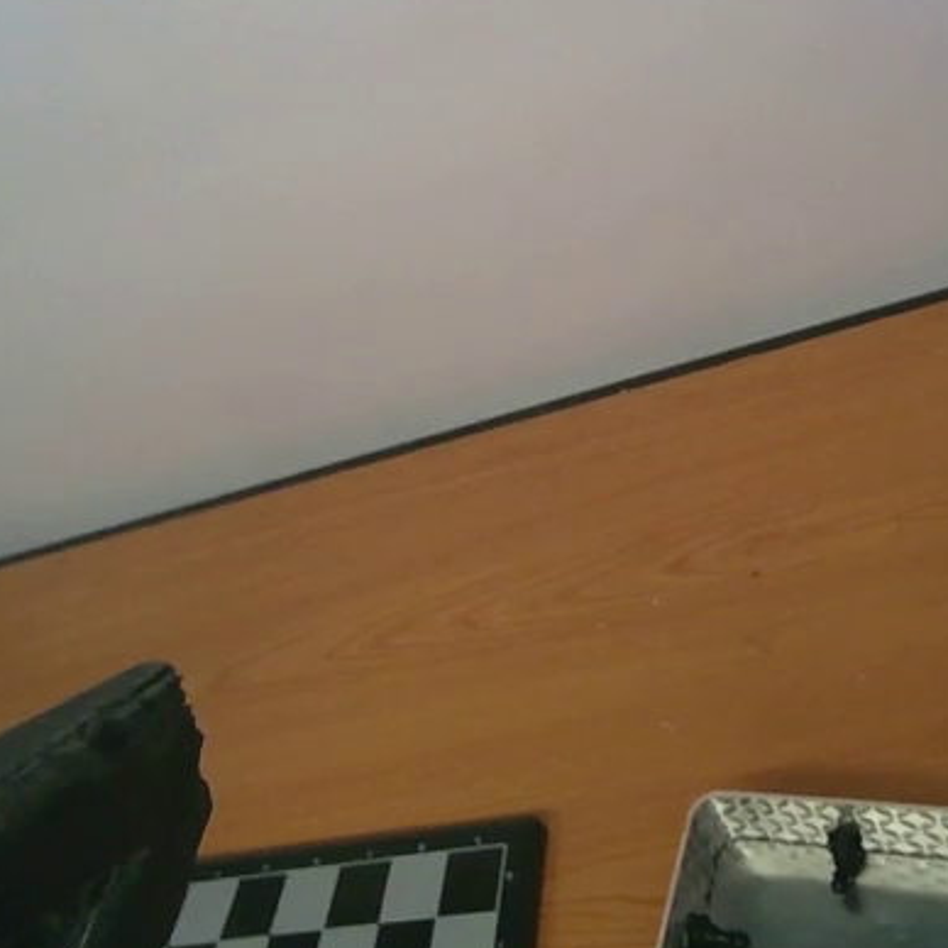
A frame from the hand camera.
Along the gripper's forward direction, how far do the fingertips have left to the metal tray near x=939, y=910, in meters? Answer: About 0.184 m
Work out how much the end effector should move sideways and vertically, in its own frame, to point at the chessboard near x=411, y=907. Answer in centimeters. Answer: Left: 10.2 cm, then down: 36.7 cm
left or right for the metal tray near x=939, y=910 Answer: Right
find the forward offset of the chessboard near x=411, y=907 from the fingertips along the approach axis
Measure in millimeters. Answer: About 224 mm
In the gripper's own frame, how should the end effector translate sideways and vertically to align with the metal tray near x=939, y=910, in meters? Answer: Right: 0.135 m, then down: 0.306 m
